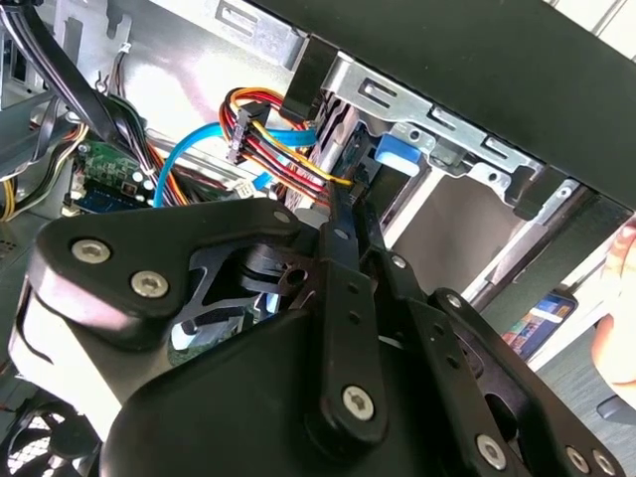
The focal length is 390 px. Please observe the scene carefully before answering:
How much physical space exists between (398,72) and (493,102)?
0.103 ft

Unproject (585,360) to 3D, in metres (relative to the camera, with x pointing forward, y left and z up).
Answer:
(1.680, -1.161, -0.536)

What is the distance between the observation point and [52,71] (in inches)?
6.21

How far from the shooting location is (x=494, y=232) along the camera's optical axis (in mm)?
191

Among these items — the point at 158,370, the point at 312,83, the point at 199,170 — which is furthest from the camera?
the point at 199,170

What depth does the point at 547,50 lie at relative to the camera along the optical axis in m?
0.112

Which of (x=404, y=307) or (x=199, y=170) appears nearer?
(x=404, y=307)

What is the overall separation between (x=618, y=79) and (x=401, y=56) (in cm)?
6.6

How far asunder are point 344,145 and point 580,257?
0.101 meters

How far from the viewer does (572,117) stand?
0.402ft

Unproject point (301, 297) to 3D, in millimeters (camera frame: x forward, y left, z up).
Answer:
(101, 4, -16)

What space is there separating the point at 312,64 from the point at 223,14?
0.028 meters

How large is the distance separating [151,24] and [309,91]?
0.659ft

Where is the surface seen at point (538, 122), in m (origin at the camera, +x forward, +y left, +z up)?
(0.123, -0.070, 0.036)

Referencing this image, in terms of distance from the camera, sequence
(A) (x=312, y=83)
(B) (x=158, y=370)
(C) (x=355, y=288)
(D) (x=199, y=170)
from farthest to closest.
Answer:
(D) (x=199, y=170) > (A) (x=312, y=83) > (C) (x=355, y=288) > (B) (x=158, y=370)

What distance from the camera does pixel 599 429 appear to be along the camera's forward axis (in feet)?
6.431

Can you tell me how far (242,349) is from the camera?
0.073 meters

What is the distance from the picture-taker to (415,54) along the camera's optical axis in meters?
0.113

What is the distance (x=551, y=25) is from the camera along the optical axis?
0.357 ft

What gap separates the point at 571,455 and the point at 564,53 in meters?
0.105

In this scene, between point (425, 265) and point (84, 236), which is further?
point (425, 265)

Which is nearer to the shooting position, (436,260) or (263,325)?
(263,325)

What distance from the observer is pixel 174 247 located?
0.268ft
